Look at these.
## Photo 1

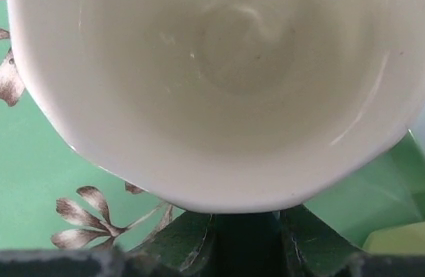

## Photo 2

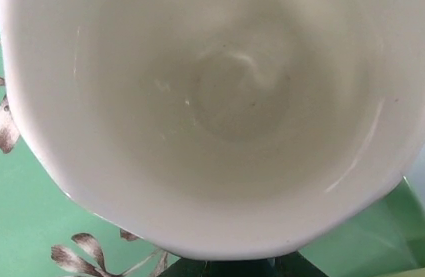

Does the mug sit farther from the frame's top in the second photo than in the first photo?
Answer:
yes
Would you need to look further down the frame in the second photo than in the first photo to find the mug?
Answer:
yes
